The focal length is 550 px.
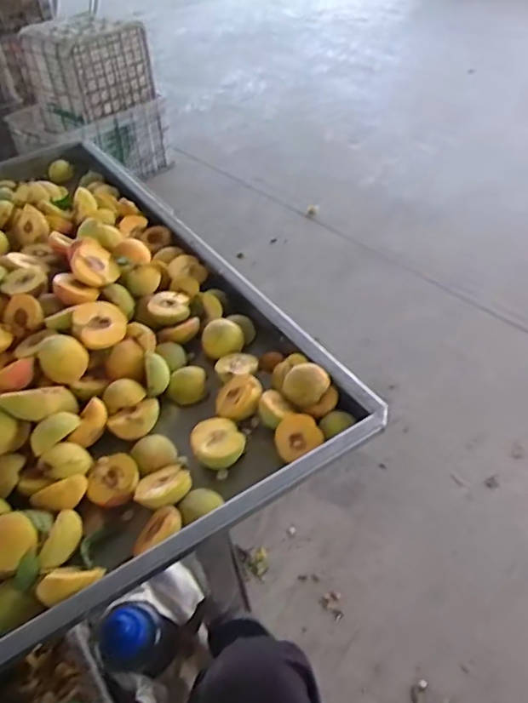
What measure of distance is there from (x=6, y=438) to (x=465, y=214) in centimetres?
172.6

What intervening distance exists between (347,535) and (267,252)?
104.3 centimetres

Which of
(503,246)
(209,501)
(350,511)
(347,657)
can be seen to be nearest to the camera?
(209,501)

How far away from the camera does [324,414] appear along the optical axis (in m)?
0.70

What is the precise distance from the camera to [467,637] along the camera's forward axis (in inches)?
34.68

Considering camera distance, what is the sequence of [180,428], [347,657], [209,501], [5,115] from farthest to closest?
[5,115] > [347,657] > [180,428] > [209,501]

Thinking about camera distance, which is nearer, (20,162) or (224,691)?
(224,691)

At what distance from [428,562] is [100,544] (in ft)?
2.02

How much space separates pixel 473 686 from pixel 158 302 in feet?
2.47

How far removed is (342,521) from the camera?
1.07 meters

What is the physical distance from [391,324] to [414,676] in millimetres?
840

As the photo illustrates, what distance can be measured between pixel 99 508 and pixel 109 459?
0.06 m

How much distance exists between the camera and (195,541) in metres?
0.56

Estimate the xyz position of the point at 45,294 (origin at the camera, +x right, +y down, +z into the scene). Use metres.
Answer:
(-0.326, -0.084, 0.824)

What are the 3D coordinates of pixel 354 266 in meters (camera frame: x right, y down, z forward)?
(0.274, -0.256, 1.671)

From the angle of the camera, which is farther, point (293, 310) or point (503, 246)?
point (503, 246)

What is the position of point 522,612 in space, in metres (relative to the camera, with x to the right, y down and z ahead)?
(0.411, 0.415, 0.880)

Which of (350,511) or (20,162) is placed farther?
(20,162)

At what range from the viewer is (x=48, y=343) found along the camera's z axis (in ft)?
2.36

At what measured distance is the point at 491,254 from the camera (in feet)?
5.52

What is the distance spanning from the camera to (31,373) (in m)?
0.72

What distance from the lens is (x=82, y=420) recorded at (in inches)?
27.17

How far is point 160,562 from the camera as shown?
0.55m
